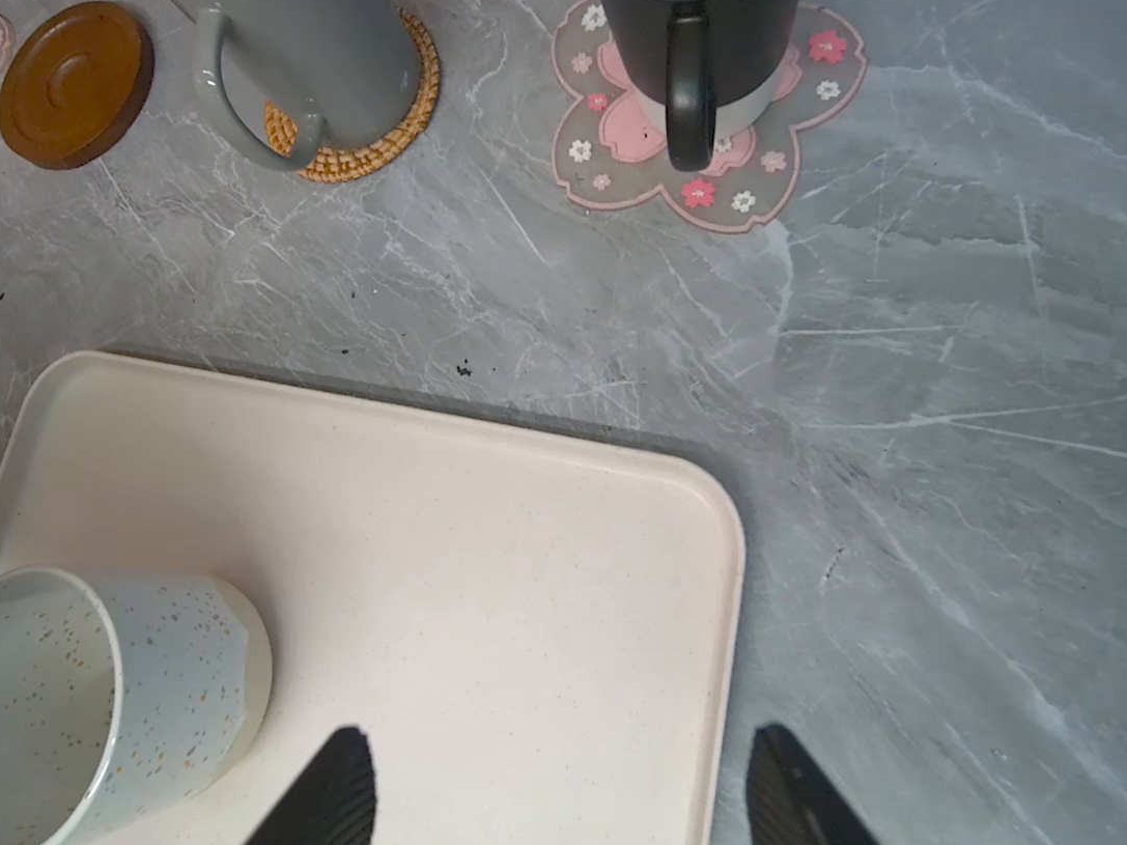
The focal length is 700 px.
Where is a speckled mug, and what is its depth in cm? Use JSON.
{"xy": [115, 635], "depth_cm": 23.9}
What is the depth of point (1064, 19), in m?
0.312
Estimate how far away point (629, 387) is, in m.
0.314
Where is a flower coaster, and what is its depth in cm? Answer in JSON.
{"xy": [613, 168], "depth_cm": 34.5}
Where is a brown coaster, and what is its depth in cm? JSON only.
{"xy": [80, 74], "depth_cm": 44.8}
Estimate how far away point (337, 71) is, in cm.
33.0
